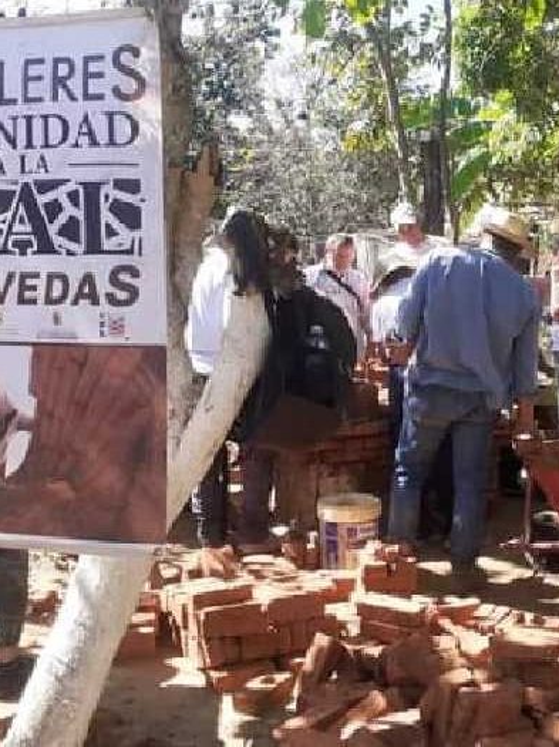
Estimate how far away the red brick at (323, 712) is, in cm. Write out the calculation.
Endpoints: (275, 746), (364, 686)
True size ≈ 36.2 cm
Size in pixels = √((364 − 275)² + (746 − 686)²) = 107 px
Focal length ≈ 1190 px
Depth = focal length × true size / size in pixels = 1190 × 36.2 / 107 = 402.6 cm
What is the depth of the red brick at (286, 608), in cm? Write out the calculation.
Endpoints: (261, 609), (324, 600)
True size ≈ 25.0 cm
Size in pixels = √((324 − 261)² + (609 − 600)²) = 64 px
Depth = focal length × true size / size in pixels = 1190 × 25.0 / 64 = 464.8 cm
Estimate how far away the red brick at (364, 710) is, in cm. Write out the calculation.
Endpoints: (343, 725), (390, 702)
True size ≈ 17.3 cm
Size in pixels = √((390 − 343)² + (725 − 702)²) = 52 px
Depth = focal length × true size / size in pixels = 1190 × 17.3 / 52 = 395.9 cm
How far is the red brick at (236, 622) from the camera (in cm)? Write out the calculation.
Endpoints: (196, 626), (266, 616)
True size ≈ 27.3 cm
Size in pixels = √((266 − 196)² + (626 − 616)²) = 71 px
Depth = focal length × true size / size in pixels = 1190 × 27.3 / 71 = 457.6 cm
